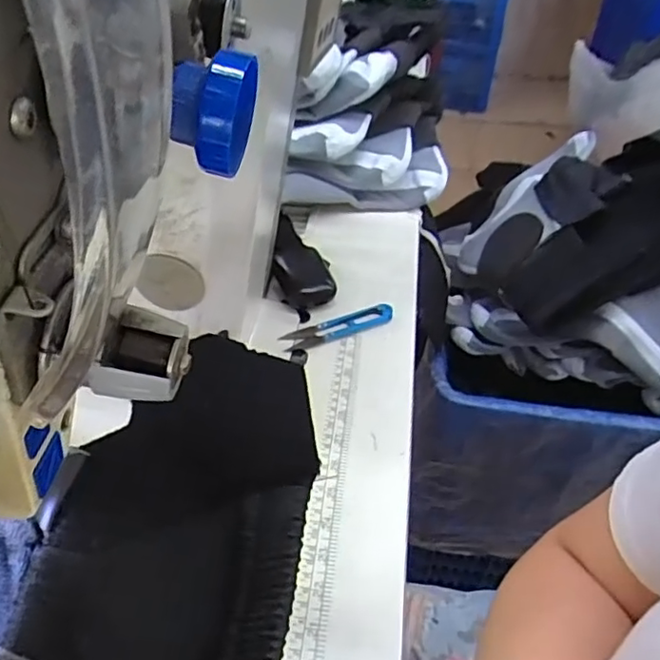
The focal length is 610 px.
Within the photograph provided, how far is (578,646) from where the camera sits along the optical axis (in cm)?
32.5

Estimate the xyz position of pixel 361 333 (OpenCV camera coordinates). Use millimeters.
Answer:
(32, 3, 614)

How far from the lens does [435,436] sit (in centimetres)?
86.7

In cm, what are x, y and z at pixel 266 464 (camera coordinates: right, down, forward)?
(-2.7, 5.7, 25.7)

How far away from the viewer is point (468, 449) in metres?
0.867

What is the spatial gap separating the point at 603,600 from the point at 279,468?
0.218 metres

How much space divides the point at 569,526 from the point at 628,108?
6.790ft

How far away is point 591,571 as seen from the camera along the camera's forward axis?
1.175 ft

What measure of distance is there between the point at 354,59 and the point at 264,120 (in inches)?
6.63

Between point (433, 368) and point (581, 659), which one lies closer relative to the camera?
point (581, 659)

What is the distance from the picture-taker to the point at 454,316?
86.7 cm

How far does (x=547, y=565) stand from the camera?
1.250ft

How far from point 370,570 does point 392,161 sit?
0.516 meters

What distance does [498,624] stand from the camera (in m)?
0.345

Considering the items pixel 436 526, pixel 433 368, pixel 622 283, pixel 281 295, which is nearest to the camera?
pixel 281 295

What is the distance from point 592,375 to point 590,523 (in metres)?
0.464

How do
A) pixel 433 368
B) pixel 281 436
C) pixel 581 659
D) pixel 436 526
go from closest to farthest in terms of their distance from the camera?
pixel 281 436 < pixel 581 659 < pixel 433 368 < pixel 436 526

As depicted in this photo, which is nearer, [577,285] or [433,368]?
[577,285]

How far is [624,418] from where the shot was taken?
781mm

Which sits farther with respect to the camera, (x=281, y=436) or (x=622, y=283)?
(x=622, y=283)

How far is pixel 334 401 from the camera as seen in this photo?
1.794ft

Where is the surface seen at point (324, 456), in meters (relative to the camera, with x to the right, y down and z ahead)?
(-0.004, 0.105, 0.504)

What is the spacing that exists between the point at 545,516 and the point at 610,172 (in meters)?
0.522
